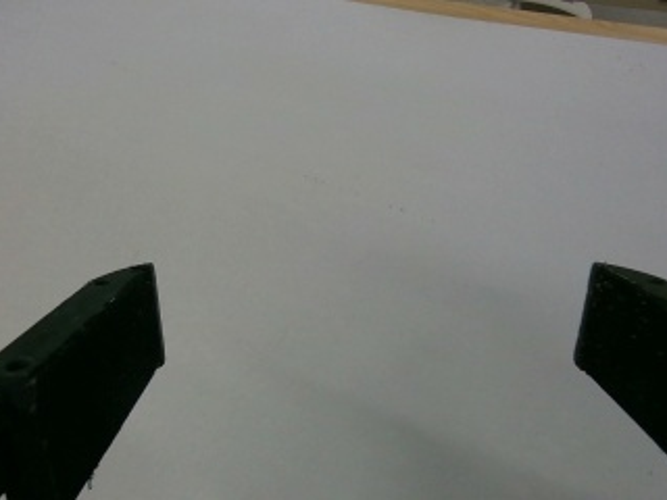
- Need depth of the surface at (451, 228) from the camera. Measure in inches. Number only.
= 7.6
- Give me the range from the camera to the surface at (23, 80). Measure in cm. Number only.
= 30.8
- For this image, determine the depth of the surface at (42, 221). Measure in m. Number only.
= 0.204
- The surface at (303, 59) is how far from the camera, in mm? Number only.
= 317
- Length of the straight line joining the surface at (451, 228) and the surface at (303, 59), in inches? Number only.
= 7.4
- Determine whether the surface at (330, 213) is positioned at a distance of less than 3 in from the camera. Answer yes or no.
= No
